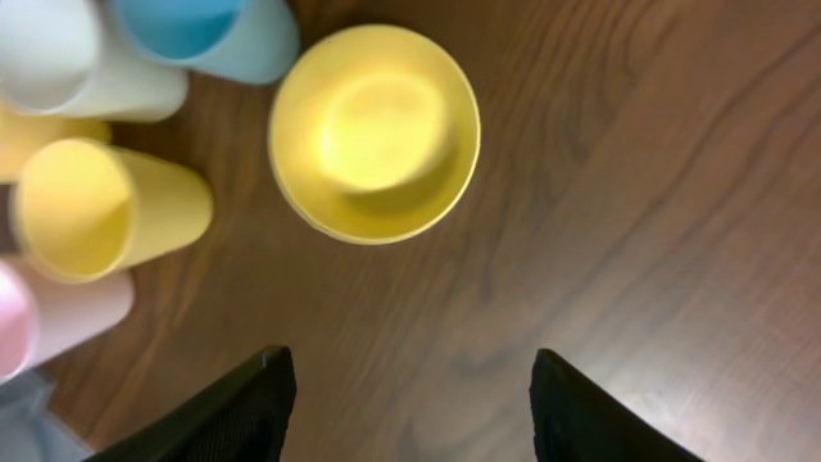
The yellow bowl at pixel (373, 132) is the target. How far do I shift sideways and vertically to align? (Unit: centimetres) left by 2.3, up by 1.5
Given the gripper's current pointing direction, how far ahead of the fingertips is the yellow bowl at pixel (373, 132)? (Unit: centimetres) 20.2
